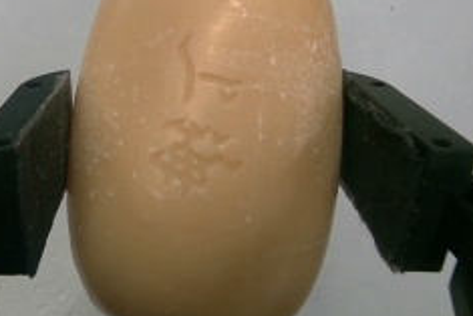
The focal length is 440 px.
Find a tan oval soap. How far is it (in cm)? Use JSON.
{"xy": [206, 121], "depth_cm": 7.7}
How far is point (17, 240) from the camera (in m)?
0.07
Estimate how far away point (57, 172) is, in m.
0.09
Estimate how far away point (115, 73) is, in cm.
8.3
